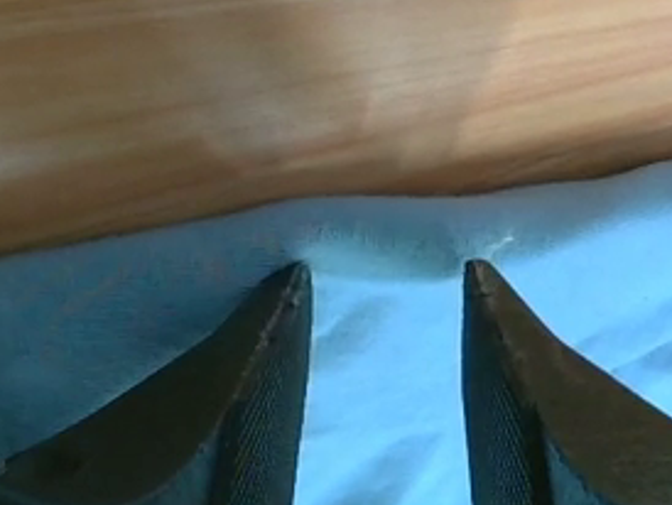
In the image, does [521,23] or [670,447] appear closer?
[670,447]

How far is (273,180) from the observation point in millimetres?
136

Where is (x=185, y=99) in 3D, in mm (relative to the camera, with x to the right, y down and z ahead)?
(-18, -18, 113)

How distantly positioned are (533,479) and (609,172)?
0.419 ft

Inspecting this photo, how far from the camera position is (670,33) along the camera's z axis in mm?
158

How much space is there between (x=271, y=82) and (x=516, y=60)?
4.3cm

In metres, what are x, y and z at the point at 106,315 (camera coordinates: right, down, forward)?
(-0.031, 0.008, 0.134)

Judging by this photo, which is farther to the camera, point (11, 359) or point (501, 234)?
point (501, 234)

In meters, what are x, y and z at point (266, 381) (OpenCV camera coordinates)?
(-0.007, 0.013, 0.097)

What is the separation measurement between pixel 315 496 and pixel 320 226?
0.109 metres

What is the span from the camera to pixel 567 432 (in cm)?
8.2

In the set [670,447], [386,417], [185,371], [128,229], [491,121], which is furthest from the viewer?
[386,417]

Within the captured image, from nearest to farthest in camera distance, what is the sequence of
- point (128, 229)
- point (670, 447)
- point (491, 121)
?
point (670, 447) → point (128, 229) → point (491, 121)

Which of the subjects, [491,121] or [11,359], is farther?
[491,121]

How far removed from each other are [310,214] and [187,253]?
2.0cm

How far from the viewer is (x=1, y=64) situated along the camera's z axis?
9.6 cm

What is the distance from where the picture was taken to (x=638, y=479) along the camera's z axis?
0.070 m

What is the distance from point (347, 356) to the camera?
0.183m

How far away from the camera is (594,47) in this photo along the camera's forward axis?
0.149 metres

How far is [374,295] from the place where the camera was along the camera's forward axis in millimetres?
169

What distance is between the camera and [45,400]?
0.459 feet

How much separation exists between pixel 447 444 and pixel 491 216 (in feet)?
0.322
